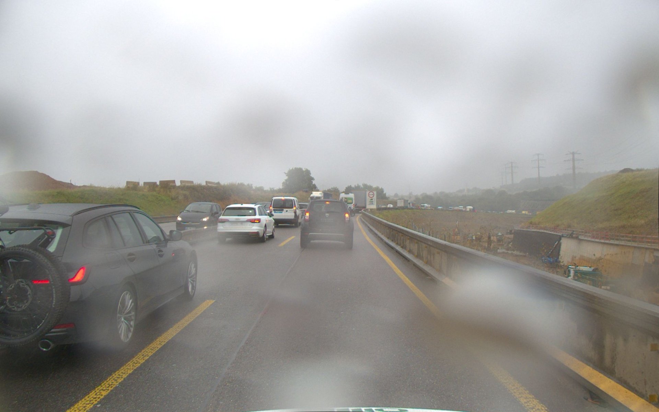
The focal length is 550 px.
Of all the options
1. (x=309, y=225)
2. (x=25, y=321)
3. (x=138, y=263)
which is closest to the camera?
(x=25, y=321)

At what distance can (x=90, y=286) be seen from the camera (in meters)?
4.78

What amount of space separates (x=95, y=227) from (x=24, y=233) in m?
1.15

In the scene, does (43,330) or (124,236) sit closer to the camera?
(43,330)

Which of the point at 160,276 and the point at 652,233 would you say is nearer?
the point at 160,276

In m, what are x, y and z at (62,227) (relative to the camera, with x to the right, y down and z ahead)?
(-2.19, 0.19, 4.45)

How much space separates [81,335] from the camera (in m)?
4.47

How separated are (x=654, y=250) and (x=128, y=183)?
65.0 m

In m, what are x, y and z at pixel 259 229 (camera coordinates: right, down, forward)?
(-2.72, 0.93, 20.17)

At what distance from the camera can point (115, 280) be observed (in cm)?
525

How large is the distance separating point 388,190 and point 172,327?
58.2 meters

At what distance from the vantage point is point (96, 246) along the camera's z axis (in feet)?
14.5

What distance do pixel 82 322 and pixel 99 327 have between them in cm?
15

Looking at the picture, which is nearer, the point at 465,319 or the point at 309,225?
the point at 465,319

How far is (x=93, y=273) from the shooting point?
15.0 ft

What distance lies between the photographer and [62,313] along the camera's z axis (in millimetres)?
4279

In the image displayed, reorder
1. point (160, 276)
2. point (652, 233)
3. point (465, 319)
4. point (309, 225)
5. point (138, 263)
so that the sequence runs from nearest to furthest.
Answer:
point (138, 263)
point (160, 276)
point (465, 319)
point (309, 225)
point (652, 233)

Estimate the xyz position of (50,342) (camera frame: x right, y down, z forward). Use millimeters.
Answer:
(-2256, 1054, 4399)

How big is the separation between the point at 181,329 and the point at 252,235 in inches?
530

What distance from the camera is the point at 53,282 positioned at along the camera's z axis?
4.25 metres

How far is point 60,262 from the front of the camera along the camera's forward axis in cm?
431

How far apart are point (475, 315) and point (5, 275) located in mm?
5848

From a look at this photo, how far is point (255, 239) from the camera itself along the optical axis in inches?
794
